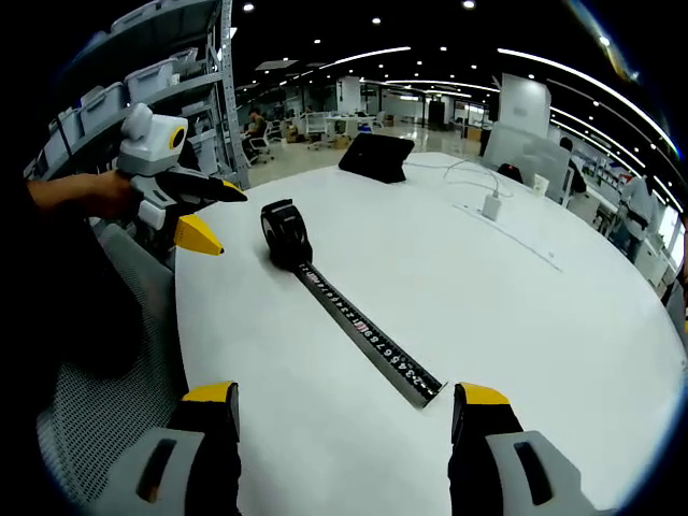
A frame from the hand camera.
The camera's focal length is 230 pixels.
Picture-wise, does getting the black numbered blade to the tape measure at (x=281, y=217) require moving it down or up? Up.
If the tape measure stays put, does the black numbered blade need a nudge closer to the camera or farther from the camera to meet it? Farther.
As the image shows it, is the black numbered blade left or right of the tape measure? Right.
